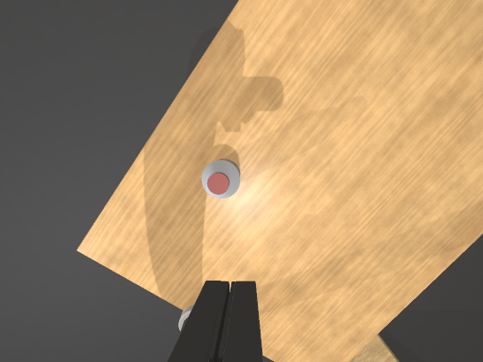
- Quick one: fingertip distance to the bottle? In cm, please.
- 22.0 cm
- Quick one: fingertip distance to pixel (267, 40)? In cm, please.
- 44.6 cm
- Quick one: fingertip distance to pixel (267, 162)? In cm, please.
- 37.1 cm
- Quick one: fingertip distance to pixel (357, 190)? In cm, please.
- 44.5 cm
